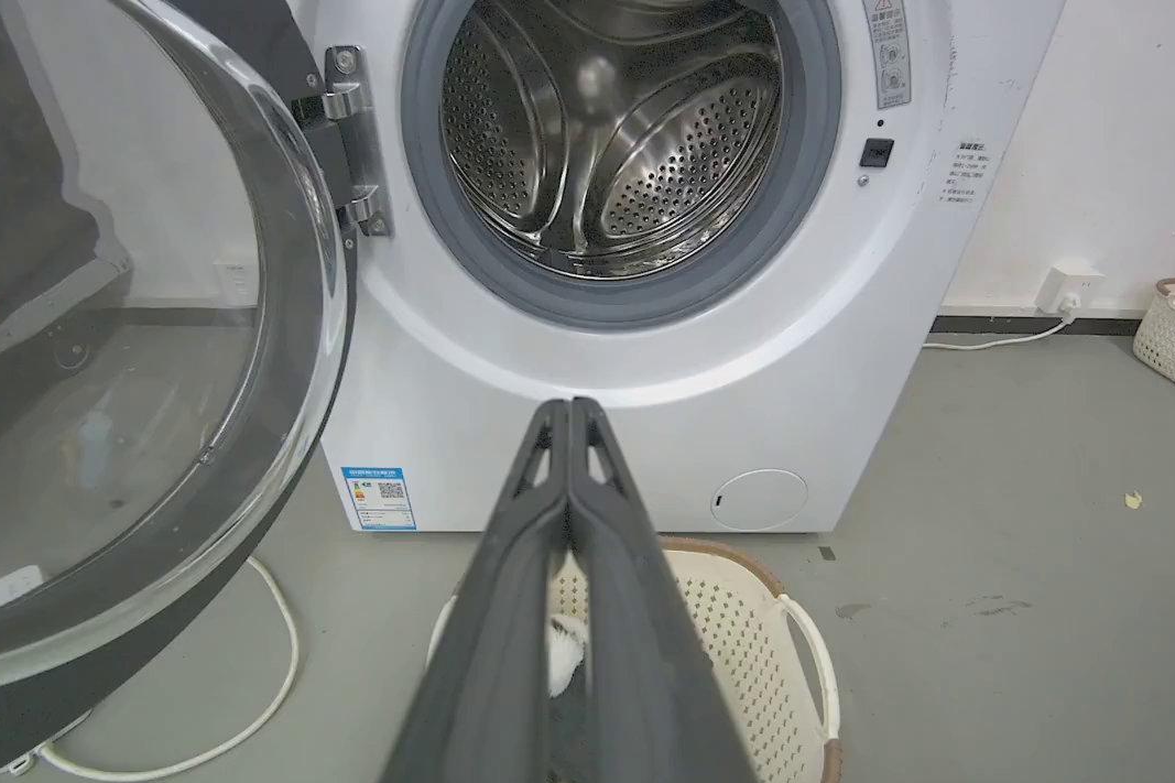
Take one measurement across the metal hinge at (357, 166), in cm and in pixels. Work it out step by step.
Real size ≈ 13.8 cm
Edges: (338, 46), (369, 235)
Size in pixels = sqrt((369 - 338)^2 + (235 - 46)^2) = 192 px
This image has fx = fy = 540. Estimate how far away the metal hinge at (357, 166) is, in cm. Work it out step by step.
Depth = focal length * real size / size in pixels = 540 * 13.8 / 192 = 38.8 cm
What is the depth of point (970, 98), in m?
0.38
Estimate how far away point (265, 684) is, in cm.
53.8
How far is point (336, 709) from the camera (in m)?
0.52
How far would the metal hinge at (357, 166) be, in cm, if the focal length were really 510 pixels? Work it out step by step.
Depth = focal length * real size / size in pixels = 510 * 13.8 / 192 = 36.7 cm
